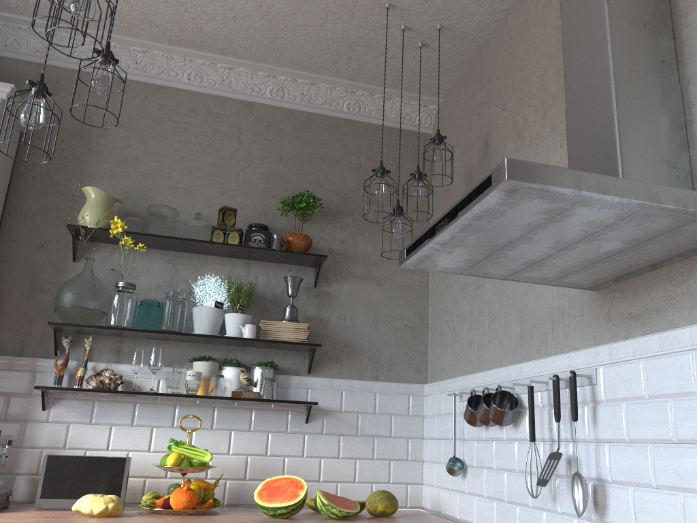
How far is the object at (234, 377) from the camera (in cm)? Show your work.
Edges: (230, 357), (230, 396)
Real size ≈ 20.2 cm
Size in pixels = 396 − 357 = 39 px
Focal length ≈ 600 px
Depth = focal length × real size / size in pixels = 600 × 20.2 / 39 = 310.8 cm
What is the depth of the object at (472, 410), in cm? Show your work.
Edges: (472, 389), (472, 426)
Real size ≈ 16.0 cm
Size in pixels = 426 − 389 = 37 px
Depth = focal length × real size / size in pixels = 600 × 16.0 / 37 = 259.5 cm
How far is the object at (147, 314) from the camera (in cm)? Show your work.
Edges: (148, 299), (148, 329)
Real size ≈ 15.7 cm
Size in pixels = 329 − 299 = 30 px
Depth = focal length × real size / size in pixels = 600 × 15.7 / 30 = 314.0 cm
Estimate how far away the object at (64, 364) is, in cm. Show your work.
Edges: (69, 335), (54, 386)
Real size ≈ 25.8 cm
Size in pixels = √((69 − 54)² + (386 − 335)²) = 53 px
Depth = focal length × real size / size in pixels = 600 × 25.8 / 53 = 292.1 cm
